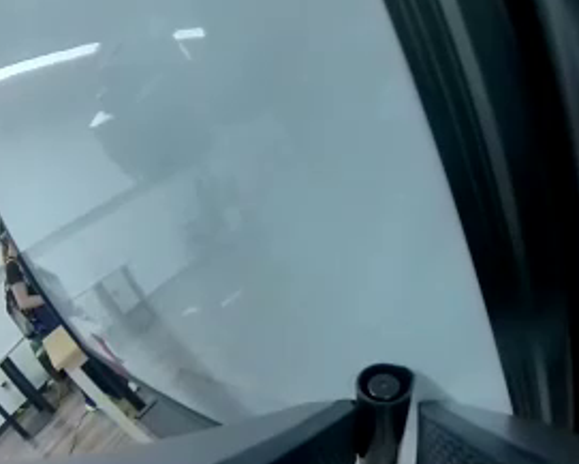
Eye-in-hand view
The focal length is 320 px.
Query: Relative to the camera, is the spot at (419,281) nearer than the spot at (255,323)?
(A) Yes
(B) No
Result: (A)
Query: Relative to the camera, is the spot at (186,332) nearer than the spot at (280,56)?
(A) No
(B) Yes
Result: (A)
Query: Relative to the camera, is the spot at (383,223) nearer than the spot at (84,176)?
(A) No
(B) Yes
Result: (B)
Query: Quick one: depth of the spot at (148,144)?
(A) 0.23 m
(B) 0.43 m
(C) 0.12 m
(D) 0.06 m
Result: (C)
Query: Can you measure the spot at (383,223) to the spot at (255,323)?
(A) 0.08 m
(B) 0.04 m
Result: (A)
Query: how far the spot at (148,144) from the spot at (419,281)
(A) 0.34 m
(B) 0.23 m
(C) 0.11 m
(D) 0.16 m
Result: (C)
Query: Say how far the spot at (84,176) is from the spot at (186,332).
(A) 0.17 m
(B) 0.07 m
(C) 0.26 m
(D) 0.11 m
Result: (D)
